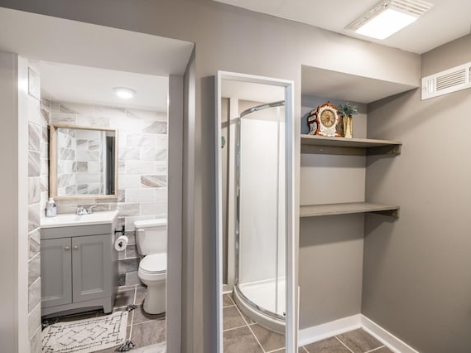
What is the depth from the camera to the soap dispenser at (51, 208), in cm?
218.9
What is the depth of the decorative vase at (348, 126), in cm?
171.1
